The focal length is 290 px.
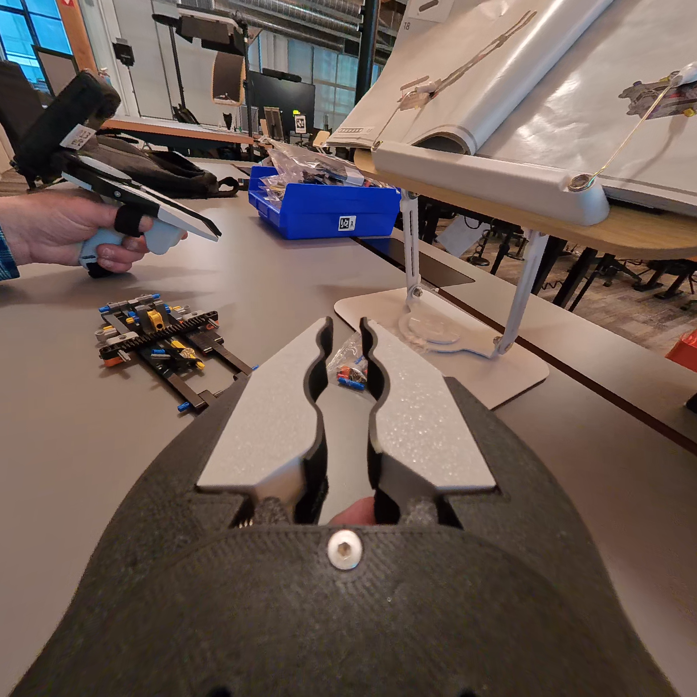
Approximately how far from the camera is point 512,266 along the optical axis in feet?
10.480

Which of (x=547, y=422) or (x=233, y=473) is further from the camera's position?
(x=547, y=422)

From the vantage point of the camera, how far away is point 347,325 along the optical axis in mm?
352

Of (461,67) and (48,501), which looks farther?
(461,67)

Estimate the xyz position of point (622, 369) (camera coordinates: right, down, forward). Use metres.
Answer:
(0.322, 0.025, 0.344)

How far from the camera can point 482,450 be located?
0.235 feet

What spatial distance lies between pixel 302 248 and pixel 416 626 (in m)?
0.572

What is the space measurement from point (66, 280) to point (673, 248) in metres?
0.549

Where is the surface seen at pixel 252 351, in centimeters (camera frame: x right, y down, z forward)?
(-9.5, 0.3, 29.0)

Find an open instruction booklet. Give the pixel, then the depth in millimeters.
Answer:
[547, 83], 217 millimeters

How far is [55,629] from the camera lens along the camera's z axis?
0.125 m

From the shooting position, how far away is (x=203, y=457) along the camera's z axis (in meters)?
0.069

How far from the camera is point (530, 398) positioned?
0.923 ft

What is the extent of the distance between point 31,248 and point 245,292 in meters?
0.220

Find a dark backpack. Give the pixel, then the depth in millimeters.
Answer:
(158, 170), 717 millimeters

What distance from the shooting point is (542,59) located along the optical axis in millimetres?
212

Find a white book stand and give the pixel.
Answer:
(471, 362)

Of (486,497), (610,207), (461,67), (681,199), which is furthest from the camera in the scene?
(461,67)

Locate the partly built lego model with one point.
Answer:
[162,343]

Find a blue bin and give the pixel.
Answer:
(320, 211)

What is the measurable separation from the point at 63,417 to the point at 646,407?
1.656 feet

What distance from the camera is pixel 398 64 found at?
1.149ft
